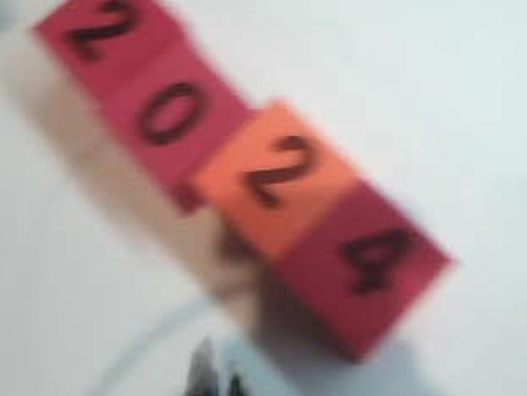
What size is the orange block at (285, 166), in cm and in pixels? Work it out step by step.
Real size ≈ 4.9 cm
Opposite edges: (231, 221), (318, 135)
Size in the image = sqrt((318 - 231)^2 + (221 - 135)^2) = 122 px
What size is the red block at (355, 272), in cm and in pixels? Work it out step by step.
Real size ≈ 4.9 cm
Opposite edges: (317, 311), (407, 221)
Size in the image = sqrt((407 - 317)^2 + (311 - 221)^2) = 127 px
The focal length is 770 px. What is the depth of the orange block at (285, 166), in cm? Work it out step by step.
Distance from the camera = focal length * real size / size in the image = 770 * 4.9 / 122 = 30.9 cm
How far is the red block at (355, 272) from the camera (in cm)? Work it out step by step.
Distance from the camera = focal length * real size / size in the image = 770 * 4.9 / 127 = 29.7 cm
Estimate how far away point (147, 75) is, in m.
0.328
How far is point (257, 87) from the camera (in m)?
0.377
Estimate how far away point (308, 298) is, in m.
0.293
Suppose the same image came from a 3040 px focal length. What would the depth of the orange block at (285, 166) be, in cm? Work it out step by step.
Distance from the camera = focal length * real size / size in the image = 3040 * 4.9 / 122 = 122.1 cm
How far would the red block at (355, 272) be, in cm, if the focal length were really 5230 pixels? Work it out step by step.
Distance from the camera = focal length * real size / size in the image = 5230 * 4.9 / 127 = 201.8 cm
